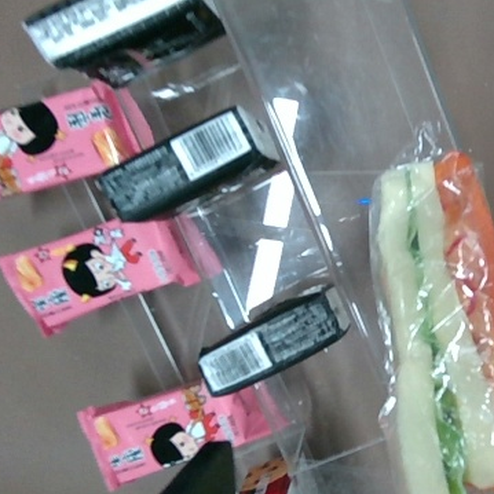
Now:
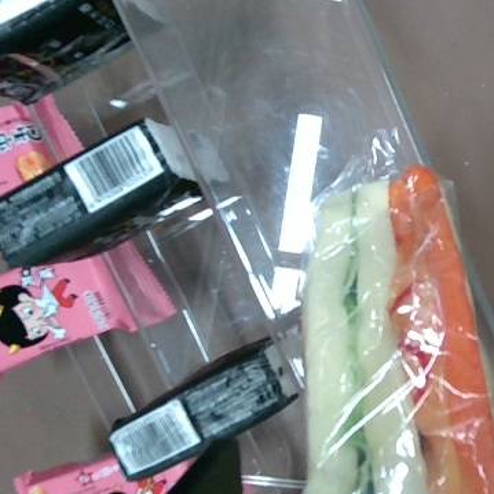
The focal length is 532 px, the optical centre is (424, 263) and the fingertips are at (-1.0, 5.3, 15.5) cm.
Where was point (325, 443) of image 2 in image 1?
[407, 341]
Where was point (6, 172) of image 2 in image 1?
[83, 145]
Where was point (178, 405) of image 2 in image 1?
[254, 336]
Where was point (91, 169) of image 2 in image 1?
[192, 145]
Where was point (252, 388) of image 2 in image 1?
[315, 323]
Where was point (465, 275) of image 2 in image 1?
out of view
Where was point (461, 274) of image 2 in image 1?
out of view
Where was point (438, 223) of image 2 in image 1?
[475, 194]
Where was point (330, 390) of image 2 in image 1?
[408, 307]
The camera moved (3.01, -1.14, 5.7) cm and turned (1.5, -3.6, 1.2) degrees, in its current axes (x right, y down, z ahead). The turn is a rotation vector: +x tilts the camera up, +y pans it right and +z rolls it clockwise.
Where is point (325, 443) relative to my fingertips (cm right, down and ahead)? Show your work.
Match in image 1: (407, 341)
Lens distortion: small
Without the rotation = (407, 341) rotated by (-1.5, 3.6, -1.2) degrees = (442, 355)
Disparity in x = 442 - 325 = 117 px
Pixels from centre = 442 - 424 = 18 px
Depth = (focal length · move right - pixels from centre · move ahead) / disparity = (532 · 3.01 - 18 · 5.7) / 117 = (1601.32 - 102.6) / 117 = 1498.72 / 117 = 12.8 cm
Right of the camera = (x - centre x) · depth / focal length = (325 - 424) · 12.8 / 532 = -2.4 cm
Down from the camera = (y - centre y) · depth / focal length = (443 - 263) · 12.8 / 532 = 4.3 cm
Offset = (right, down, depth) - fingertips = (-2.4, 4.3, 12.8) - (-1.0, 5.3, 15.5) = (-1.4, -1.0, -2.7) cm
Between the fingers? maybe
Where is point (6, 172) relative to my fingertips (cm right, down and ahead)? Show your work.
Match in image 1: (83, 145)
Lens distortion: small
Without the rotation = (83, 145) rotated by (-1.5, 3.6, -1.2) degrees = (128, 170)
Disparity in x = 128 - 6 = 122 px
Pixels from centre = 128 - 424 = -296 px
Depth = (focal length · move right - pixels from centre · move ahead) / disparity = (532 · 3.01 - (-296) · 5.7) / 122 = (1601.32 - (-1687.2)) / 122 = 3288.52 / 122 = 27.0 cm
Right of the camera ≈ -21.5 cm
Down from the camera ≈ -4.7 cm
Offset = (right, down, depth) - fingertips = (-21.5, -4.7, 27.0) - (-1.0, 5.3, 15.5) = (-20.5, -10.0, 11.5) cm
Between the fingers? no
